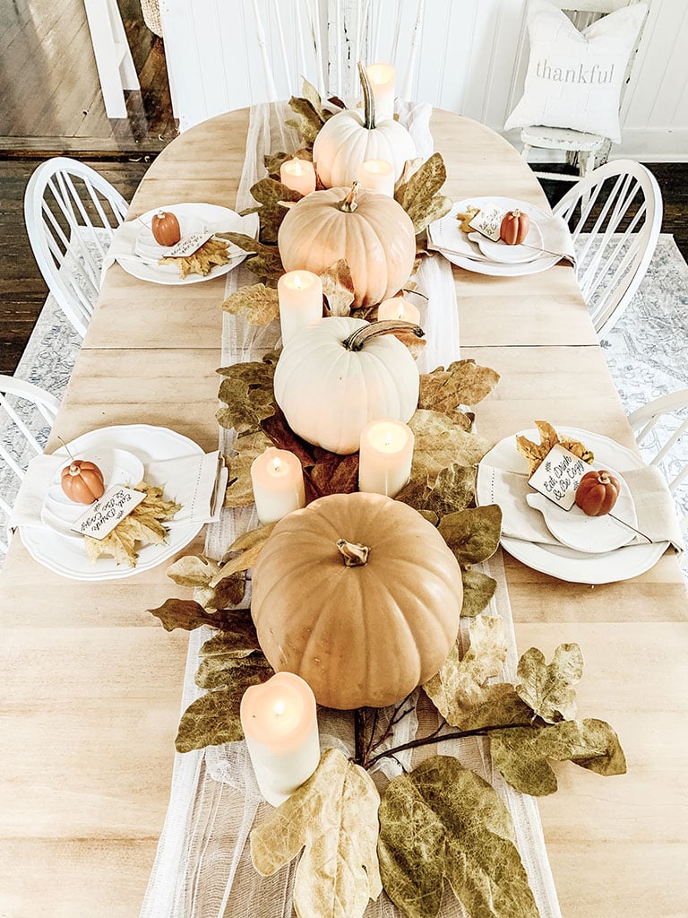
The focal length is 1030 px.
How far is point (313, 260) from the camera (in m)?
1.645
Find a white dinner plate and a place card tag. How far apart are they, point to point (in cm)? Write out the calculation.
White dinner plate: pixel (563, 555), depth ≈ 140.0 cm
Place card tag: pixel (108, 511), depth ≈ 143.6 cm
Difference across the image ≈ 62.6 cm
Depth difference = 143.6 - 140.0 = 3.6 cm
Total distance = √(difference across the image² + depth difference²) = √(62.6² + 3.6²) = 62.7 cm
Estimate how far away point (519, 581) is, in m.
1.395
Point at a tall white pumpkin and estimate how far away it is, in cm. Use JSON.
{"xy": [344, 381], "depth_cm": 137.2}
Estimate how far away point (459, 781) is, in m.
1.160
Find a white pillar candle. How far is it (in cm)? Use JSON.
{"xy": [280, 734], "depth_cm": 104.6}
